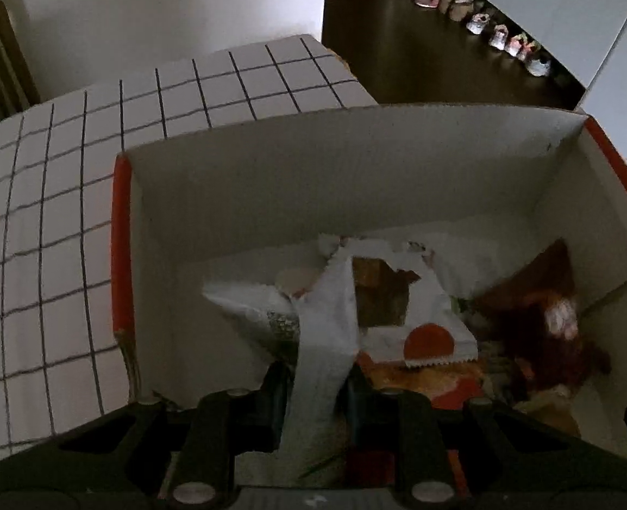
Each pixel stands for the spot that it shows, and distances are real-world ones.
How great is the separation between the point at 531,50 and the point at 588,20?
1.462ft

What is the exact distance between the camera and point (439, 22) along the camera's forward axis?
1.916 metres

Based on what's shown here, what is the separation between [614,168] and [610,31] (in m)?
1.675

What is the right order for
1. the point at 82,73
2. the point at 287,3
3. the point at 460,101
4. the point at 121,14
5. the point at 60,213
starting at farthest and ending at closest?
the point at 460,101, the point at 287,3, the point at 82,73, the point at 121,14, the point at 60,213

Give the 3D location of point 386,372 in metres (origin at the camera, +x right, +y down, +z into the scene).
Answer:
(0.033, 0.052, 0.174)

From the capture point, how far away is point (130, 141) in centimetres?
31.8

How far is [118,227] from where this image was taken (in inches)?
6.06

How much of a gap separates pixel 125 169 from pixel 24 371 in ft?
0.557

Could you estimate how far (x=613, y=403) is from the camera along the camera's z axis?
0.212m

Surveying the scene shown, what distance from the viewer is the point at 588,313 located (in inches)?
9.42

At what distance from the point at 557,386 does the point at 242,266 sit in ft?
0.683

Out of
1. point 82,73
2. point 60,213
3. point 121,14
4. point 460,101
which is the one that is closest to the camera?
point 60,213

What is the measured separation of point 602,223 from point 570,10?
1811mm

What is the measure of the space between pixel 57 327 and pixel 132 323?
149mm

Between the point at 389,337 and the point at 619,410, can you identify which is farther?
the point at 619,410

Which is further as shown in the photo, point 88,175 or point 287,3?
point 287,3

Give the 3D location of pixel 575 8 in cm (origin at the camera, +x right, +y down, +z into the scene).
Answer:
(115.2, -111.2, 127.4)

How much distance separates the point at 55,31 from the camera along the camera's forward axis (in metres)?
0.754

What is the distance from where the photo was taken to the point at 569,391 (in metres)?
0.192

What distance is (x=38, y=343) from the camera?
0.229 meters

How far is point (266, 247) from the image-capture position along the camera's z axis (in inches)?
10.49

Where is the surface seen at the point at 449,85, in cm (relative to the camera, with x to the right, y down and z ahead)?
(59.4, -75.5, 161.5)

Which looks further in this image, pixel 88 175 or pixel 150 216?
pixel 88 175
